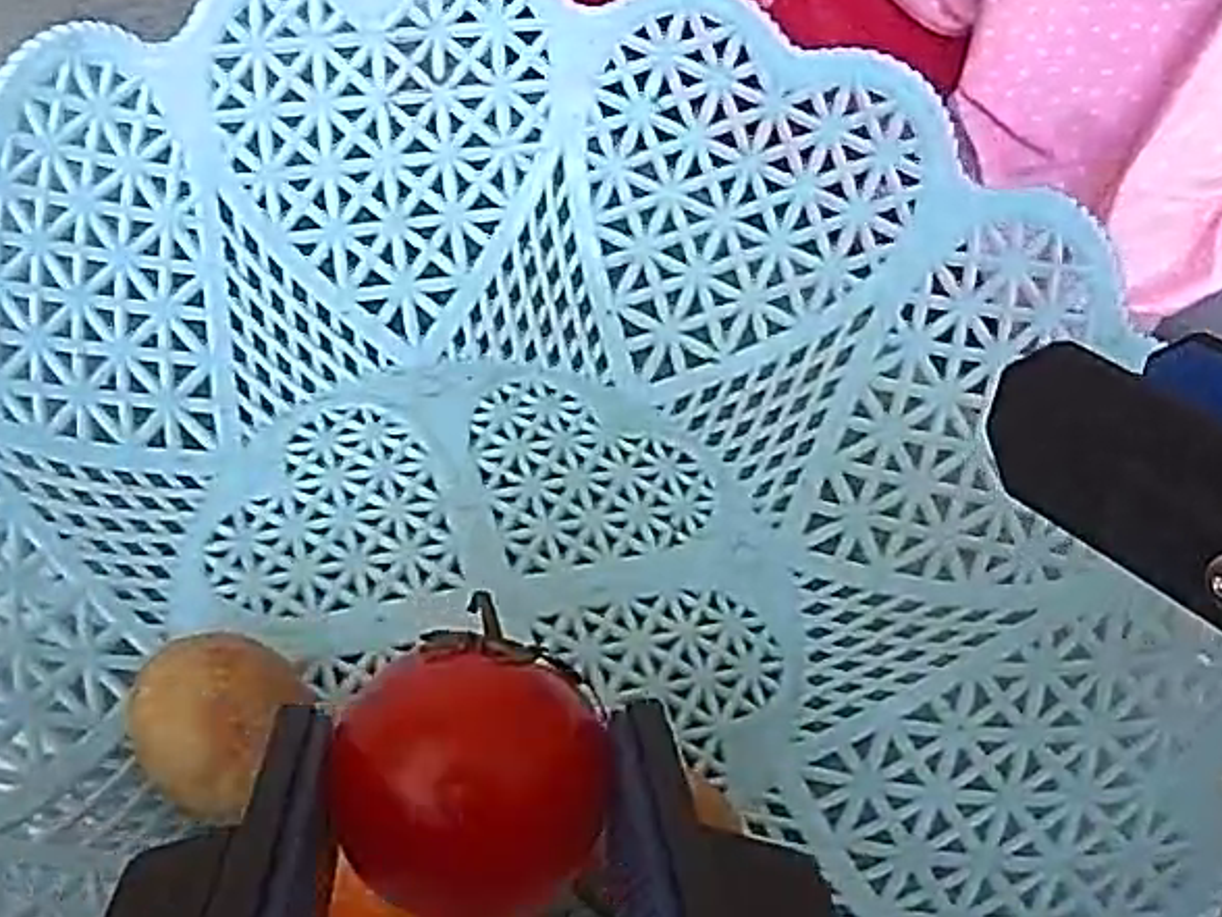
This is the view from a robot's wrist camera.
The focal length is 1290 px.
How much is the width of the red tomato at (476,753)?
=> About 26 millimetres.
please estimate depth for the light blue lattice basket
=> About 240 millimetres.
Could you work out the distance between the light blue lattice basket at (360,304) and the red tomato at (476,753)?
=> About 140 millimetres.
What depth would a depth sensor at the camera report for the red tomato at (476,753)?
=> About 111 millimetres.
